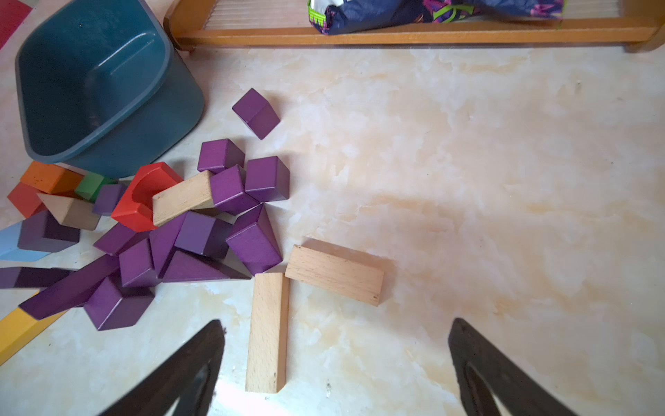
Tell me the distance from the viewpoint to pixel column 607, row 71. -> Close to 7.8 in.
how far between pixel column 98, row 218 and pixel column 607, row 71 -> It's about 20.4 in.
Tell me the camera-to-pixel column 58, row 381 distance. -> That's 8.3 in.
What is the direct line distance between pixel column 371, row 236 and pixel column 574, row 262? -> Close to 5.5 in.
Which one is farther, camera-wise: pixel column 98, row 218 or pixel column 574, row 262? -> pixel column 98, row 218
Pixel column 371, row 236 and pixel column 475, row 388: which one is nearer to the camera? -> It looks like pixel column 475, row 388 is nearer.
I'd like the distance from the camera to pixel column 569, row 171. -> The depth is 7.1 in.
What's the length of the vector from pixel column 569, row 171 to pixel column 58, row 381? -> Just about 18.3 in.
